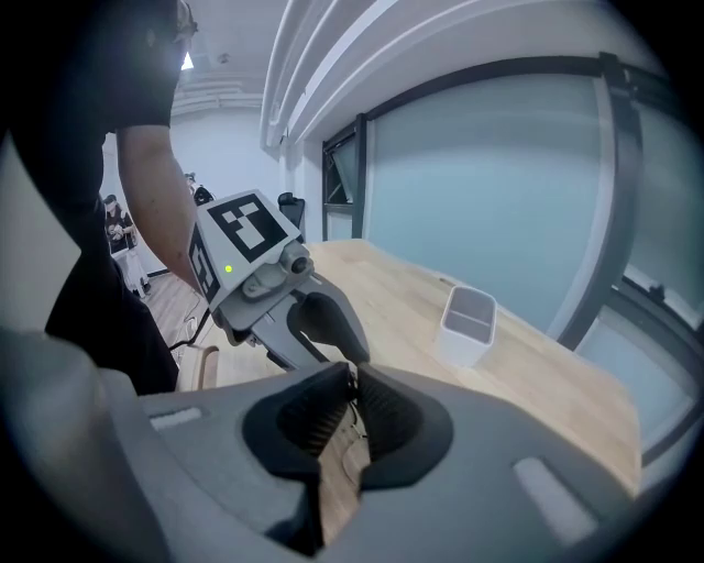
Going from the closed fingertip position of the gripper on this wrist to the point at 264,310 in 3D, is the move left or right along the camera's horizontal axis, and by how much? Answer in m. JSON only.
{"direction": "left", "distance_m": 0.065}

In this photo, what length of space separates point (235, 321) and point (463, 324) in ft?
1.127

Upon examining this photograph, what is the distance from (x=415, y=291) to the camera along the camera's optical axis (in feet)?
1.549

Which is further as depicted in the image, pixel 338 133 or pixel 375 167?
pixel 338 133

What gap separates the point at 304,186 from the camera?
2073 mm

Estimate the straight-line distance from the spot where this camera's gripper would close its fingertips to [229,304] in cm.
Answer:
9.4

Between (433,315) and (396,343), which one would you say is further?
(433,315)

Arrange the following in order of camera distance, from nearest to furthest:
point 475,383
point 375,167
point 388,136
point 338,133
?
point 475,383, point 388,136, point 375,167, point 338,133

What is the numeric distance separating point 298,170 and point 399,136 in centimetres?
169.7

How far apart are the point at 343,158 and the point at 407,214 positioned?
129.3cm

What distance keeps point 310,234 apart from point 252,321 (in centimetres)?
246.8

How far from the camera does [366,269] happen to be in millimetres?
604

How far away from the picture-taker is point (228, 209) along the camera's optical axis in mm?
103

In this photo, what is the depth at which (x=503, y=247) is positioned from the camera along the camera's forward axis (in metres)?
0.638

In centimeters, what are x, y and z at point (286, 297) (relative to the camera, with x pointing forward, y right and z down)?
(14.5, -6.0, 1.6)

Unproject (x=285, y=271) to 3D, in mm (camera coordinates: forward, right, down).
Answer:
(142, -60, -8)

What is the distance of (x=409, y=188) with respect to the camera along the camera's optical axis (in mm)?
1061

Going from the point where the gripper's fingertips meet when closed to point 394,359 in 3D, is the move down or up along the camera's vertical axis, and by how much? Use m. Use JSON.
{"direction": "down", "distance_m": 0.082}

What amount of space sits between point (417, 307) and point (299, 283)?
1.086 feet

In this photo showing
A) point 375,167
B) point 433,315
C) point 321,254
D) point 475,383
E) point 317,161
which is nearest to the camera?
point 475,383

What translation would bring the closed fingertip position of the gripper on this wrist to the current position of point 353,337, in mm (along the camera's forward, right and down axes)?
(56, 8, 5)

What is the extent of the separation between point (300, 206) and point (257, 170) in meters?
1.350

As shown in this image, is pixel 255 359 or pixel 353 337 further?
pixel 255 359

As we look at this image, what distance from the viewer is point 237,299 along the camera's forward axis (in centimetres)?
11.5

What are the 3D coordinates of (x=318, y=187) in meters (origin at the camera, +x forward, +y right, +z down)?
(2.162, -0.488, -1.323)

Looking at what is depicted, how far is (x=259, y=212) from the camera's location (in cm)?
12.4

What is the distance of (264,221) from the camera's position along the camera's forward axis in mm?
126
